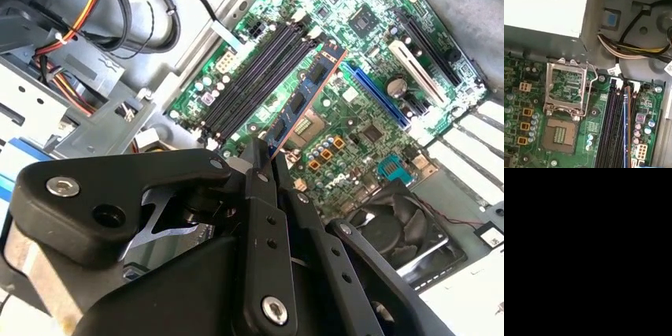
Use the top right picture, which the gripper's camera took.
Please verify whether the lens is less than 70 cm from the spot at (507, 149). Yes
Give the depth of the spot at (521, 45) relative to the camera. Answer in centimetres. It's 30.5 cm away.
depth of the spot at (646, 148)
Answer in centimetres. Somewhere near 32.0 cm.
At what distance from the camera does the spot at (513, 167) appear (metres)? Roughly 0.343 m from the viewpoint.
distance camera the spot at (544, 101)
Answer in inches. It's roughly 13.5 in from the lens.
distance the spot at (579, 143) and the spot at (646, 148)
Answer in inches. Close to 3.3 in.
